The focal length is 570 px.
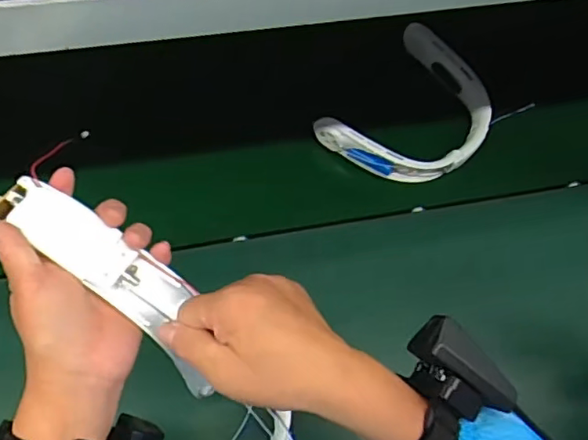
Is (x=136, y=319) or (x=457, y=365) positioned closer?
(x=457, y=365)

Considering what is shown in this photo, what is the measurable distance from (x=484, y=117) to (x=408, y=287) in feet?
0.909

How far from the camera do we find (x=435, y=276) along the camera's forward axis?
891 mm

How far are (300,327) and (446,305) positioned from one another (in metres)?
0.629

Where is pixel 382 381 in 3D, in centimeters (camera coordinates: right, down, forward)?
(5.4, 9.9, 34.9)

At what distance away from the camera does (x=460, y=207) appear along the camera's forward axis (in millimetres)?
855

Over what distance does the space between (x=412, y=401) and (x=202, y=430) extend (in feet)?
1.424

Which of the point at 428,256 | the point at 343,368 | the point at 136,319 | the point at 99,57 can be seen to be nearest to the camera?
the point at 343,368

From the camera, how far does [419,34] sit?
855mm

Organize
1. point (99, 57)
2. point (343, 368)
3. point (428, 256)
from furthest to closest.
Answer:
point (428, 256) > point (99, 57) > point (343, 368)

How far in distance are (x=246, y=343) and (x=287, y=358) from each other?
0.083 feet

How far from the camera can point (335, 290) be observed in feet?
2.696

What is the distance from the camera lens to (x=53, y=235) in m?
0.383

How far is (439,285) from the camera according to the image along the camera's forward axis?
89.7cm

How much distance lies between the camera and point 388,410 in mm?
345

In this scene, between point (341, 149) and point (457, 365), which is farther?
point (341, 149)

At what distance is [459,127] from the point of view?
852 millimetres

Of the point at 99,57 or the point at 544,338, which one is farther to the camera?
the point at 544,338

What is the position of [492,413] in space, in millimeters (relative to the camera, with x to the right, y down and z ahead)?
(132, 129, 377)

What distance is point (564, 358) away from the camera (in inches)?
35.02

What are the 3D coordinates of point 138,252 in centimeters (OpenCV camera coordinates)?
(-10.8, 2.3, 39.6)

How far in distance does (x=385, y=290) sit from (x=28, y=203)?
573 millimetres

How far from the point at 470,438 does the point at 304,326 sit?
0.131 meters
